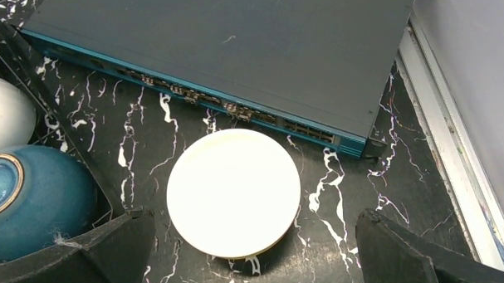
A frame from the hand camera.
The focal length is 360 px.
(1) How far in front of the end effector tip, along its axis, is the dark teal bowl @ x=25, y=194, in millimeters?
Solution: 102 mm.
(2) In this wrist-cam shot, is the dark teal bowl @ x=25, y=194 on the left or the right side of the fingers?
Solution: Left.
